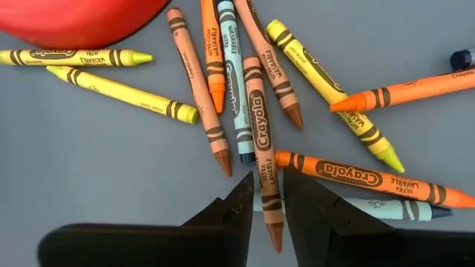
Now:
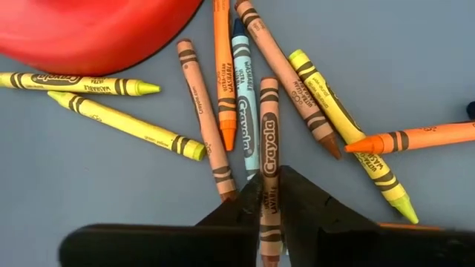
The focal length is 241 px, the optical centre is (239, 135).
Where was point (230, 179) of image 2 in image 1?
[222, 138]
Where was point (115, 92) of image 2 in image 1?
[110, 63]
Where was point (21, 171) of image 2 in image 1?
[29, 143]
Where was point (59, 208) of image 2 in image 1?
[66, 175]
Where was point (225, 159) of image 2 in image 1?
[217, 120]
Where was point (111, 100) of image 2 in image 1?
[107, 71]
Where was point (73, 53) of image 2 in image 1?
[66, 24]
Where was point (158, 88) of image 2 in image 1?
[151, 57]
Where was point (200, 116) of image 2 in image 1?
[191, 80]
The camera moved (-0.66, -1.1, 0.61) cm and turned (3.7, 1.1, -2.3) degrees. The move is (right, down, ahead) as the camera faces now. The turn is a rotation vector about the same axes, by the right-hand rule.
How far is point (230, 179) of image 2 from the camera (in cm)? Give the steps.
Match in image 1: (222, 138)
Lens distortion: small
Corrected for the turn = (222, 138) rotated by (-3.7, -1.1, 2.3) degrees = (217, 153)
Disparity in y = 153 − 179 = -26 px
Pixels from centre = 153 − 135 = 18 px
Depth = (focal length × move down − pixels from centre × move ahead) ÷ disparity = (241 × (-1.1) − 18 × 0.61) ÷ (-26) = (-265.1 − 10.98) ÷ (-26) = -276.08 ÷ (-26) = 10.6 cm
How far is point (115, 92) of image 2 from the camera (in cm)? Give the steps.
Match in image 1: (110, 63)
Lens distortion: small
Corrected for the turn = (110, 63) rotated by (-3.7, -1.1, 2.3) degrees = (109, 74)
Disparity in y = 74 − 92 = -18 px
Pixels from centre = 74 − 135 = -61 px
Depth = (focal length × move down − pixels from centre × move ahead) ÷ disparity = (241 × (-1.1) − (-61) × 0.61) ÷ (-18) = (-265.1 − (-37.21)) ÷ (-18) = -227.89 ÷ (-18) = 12.7 cm
